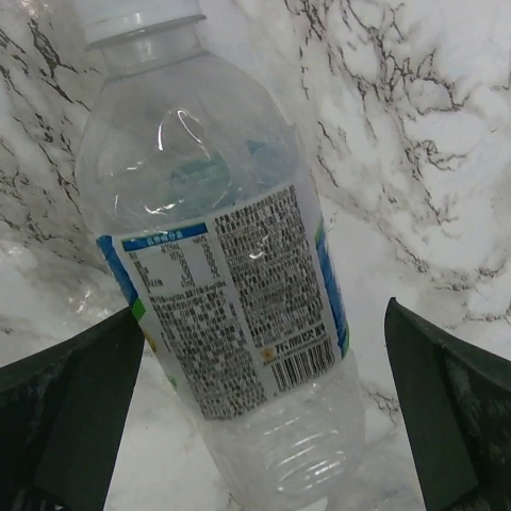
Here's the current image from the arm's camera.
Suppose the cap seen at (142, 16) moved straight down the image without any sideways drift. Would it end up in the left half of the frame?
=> yes
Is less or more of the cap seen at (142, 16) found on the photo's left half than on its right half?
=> more
